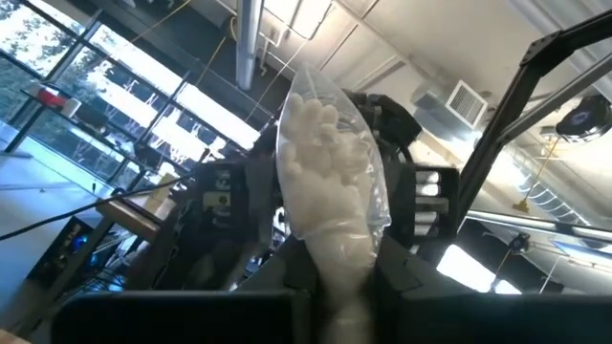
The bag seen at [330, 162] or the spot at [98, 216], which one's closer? The nearer to the camera, of the spot at [98, 216] and the bag seen at [330, 162], is the bag seen at [330, 162].
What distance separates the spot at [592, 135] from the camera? Looking through the camera, the spot at [592, 135] is about 209 centimetres away.
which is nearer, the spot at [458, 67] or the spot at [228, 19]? Of the spot at [458, 67] and the spot at [228, 19], nearest the camera position is the spot at [458, 67].
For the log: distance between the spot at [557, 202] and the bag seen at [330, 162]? The 3D distance between the spot at [557, 202] and the bag seen at [330, 162] comes to 363 centimetres.
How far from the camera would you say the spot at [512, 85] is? The depth at the spot at [512, 85] is 63 centimetres.
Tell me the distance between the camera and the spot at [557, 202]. The z-distance from the camera to the spot at [557, 202] is 286 centimetres.
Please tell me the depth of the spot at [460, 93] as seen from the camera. The spot at [460, 93] lies at roughly 271 centimetres from the camera.
